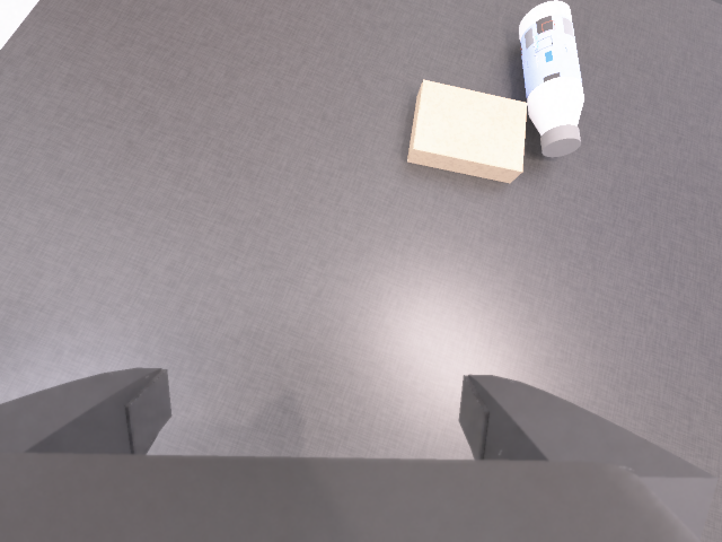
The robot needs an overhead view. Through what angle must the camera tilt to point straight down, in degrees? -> 14°
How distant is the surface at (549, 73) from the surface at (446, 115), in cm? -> 10 cm
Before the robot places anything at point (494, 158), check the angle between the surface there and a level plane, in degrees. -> 1°
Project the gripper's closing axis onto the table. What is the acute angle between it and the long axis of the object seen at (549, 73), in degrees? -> 89°
